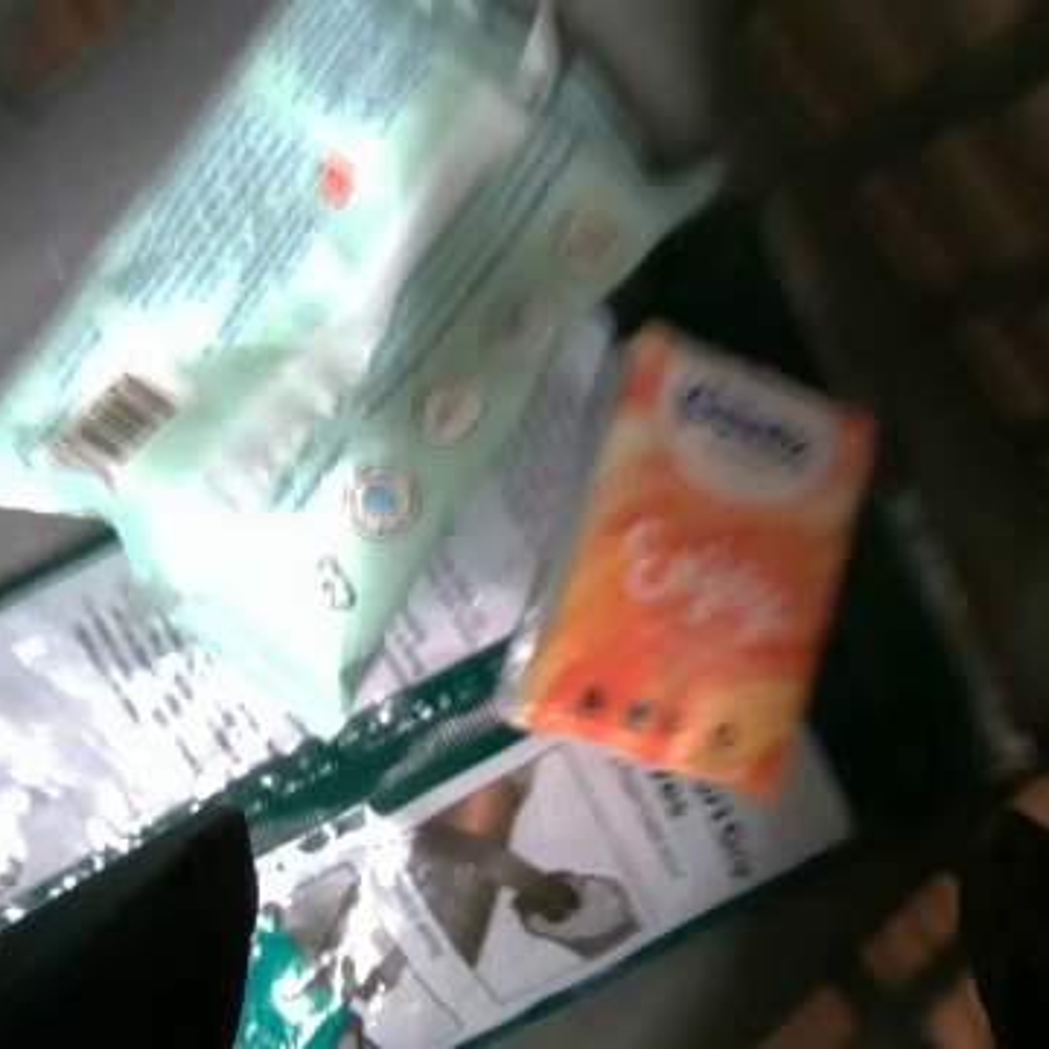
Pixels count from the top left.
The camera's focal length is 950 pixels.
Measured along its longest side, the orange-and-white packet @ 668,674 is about 7.2 cm.
